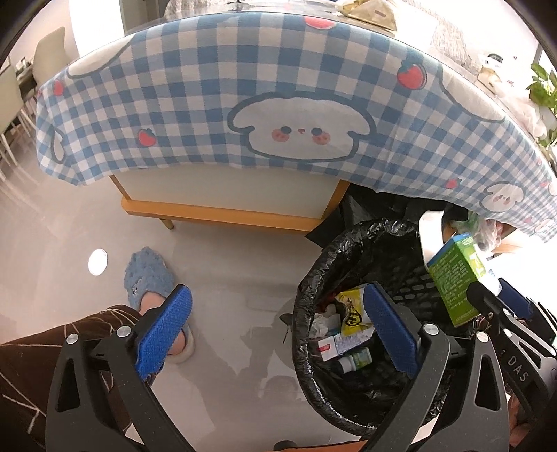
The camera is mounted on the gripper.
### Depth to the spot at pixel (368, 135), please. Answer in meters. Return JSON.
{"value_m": 0.166}

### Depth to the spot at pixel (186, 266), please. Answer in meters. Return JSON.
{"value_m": 0.474}

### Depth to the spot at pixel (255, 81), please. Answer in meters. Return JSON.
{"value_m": 0.133}

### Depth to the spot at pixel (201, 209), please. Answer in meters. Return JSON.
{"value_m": 0.354}

